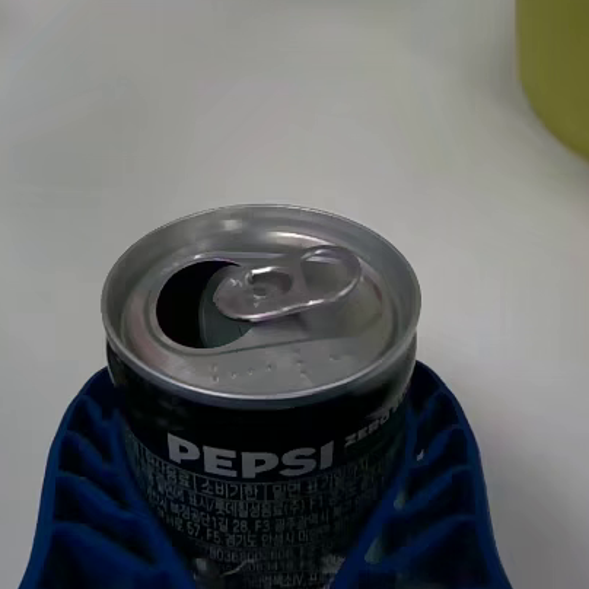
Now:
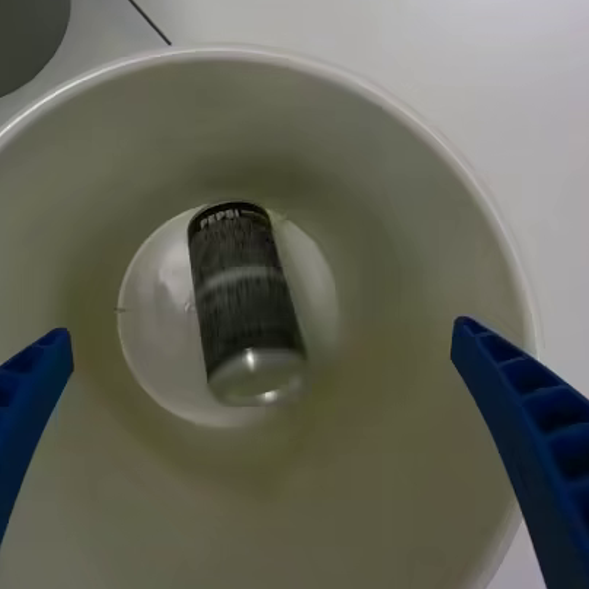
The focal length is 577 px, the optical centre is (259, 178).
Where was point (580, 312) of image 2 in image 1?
out of view
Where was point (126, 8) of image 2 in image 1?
out of view
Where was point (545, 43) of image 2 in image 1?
out of view
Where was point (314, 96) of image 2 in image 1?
out of view
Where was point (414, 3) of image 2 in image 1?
out of view
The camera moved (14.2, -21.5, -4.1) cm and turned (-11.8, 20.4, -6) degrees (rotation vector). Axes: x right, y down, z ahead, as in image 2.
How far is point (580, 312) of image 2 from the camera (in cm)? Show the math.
Match in image 1: out of view, so can't triangulate
Depth ≈ 42.0 cm
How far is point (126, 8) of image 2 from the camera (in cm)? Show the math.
Match in image 1: out of view, so can't triangulate
Depth ≈ 44.2 cm
